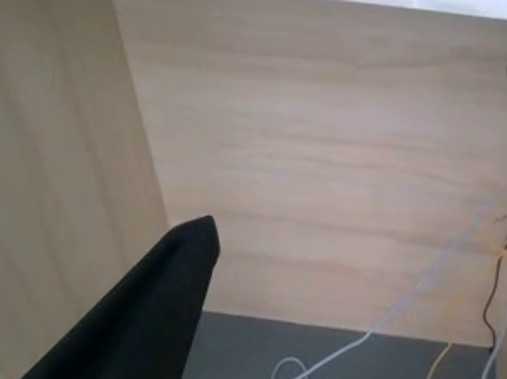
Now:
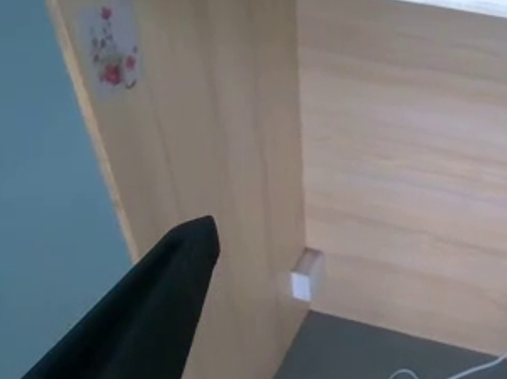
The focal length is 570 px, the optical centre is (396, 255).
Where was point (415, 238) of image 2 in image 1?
[280, 225]
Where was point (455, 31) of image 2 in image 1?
[274, 14]
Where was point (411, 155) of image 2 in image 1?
[258, 142]
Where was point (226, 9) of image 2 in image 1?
[7, 1]
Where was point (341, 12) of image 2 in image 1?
[157, 2]
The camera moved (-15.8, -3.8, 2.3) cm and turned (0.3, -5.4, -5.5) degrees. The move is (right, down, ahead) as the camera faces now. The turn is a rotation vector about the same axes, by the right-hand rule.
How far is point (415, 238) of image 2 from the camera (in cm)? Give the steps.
In image 1: (280, 225)
Lens distortion: small
Corrected for the turn = (280, 225) rotated by (-0.3, 5.4, 5.5) degrees = (338, 220)
Parallax in x = 338 - 415 = -77 px
Pixels from centre = 338 - 396 = -58 px
Depth = (focal length * move right - pixels from centre * move ahead) / parallax = (570 * (-15.8) - (-58) * 2.3) / (-77) = (-9006 - (-133.4)) / (-77) = -8872.6 / (-77) = 115.2 cm
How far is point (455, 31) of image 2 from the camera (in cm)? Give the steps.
In image 1: (274, 14)
Lens distortion: small
Corrected for the turn = (274, 14) rotated by (-0.3, 5.4, 5.5) degrees = (352, 13)
Parallax in x = 352 - 455 = -103 px
Pixels from centre = 352 - 396 = -44 px
Depth = (focal length * move right - pixels from centre * move ahead) / parallax = (570 * (-15.8) - (-44) * 2.3) / (-103) = (-9006 - (-101.2)) / (-103) = -8904.8 / (-103) = 86.5 cm
